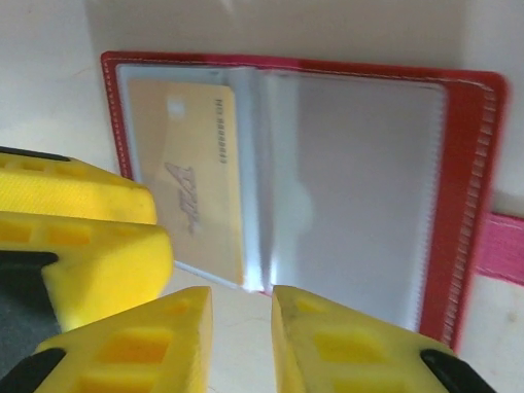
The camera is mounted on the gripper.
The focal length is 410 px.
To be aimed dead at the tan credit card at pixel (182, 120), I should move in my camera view up.
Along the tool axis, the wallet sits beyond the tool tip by 5.5 centimeters.
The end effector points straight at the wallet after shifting 3.1 centimeters right and 0.3 centimeters up.
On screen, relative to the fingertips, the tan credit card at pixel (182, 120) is higher.
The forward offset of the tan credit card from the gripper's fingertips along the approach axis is 7.9 centimeters.
